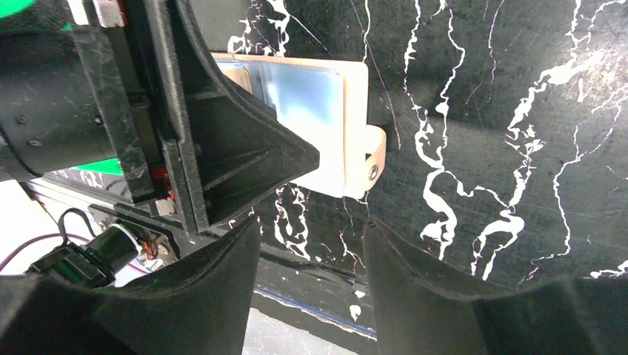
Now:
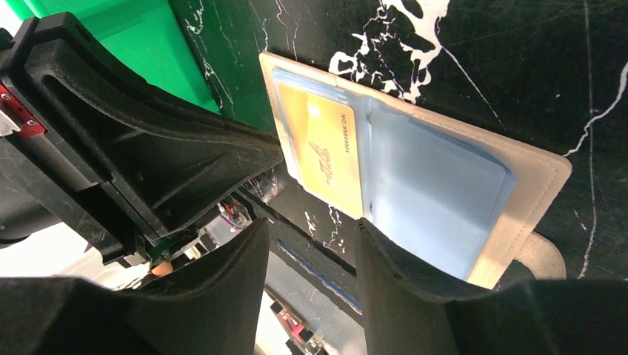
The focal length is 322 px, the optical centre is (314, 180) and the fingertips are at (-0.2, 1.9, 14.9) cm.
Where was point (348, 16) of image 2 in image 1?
[235, 10]
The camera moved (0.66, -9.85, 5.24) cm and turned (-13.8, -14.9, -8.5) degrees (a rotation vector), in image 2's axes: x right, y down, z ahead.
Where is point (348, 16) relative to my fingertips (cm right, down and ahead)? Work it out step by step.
Same point in image 1: (235, 10)
Lens distortion: small
Corrected for the turn = (235, 10) rotated by (13.8, 14.9, 8.5) degrees = (350, -106)
Disparity in y = -106 - 16 = -122 px
Pixels from centre = -106 - 180 = -286 px
Depth = (focal length * move down - pixels from centre * move ahead) / disparity = (322 * (-9.85) - (-286) * 5.24) / (-122) = (-3171.7 - (-1498.64)) / (-122) = -1673.06 / (-122) = 13.7 cm
Right of the camera = (x - centre x) * depth / focal length = (348 - 314) * 13.7 / 322 = 1.4 cm
Down from the camera = (y - centre y) * depth / focal length = (16 - 180) * 13.7 / 322 = -7.0 cm
From the fingertips = (right, down, depth) - fingertips = (1.4, -7.0, 13.7) - (-0.2, 1.9, 14.9) = (1.6, -8.9, -1.2) cm
Between the fingers? no
